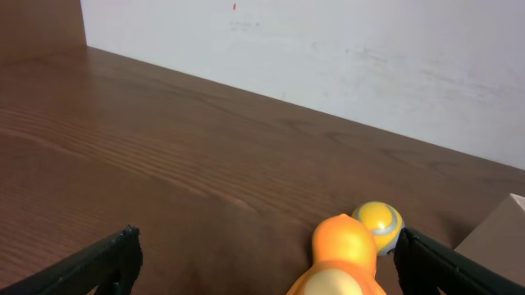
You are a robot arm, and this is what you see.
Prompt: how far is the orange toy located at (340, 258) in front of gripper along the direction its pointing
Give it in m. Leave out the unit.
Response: 0.097

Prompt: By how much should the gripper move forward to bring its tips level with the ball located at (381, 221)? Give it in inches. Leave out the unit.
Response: 5.7

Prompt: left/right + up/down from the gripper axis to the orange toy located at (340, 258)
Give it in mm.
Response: 68 right; 118 down

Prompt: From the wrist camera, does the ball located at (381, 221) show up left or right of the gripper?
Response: right

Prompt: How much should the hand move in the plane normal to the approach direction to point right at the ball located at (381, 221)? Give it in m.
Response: 0.123 right; 0.119 down

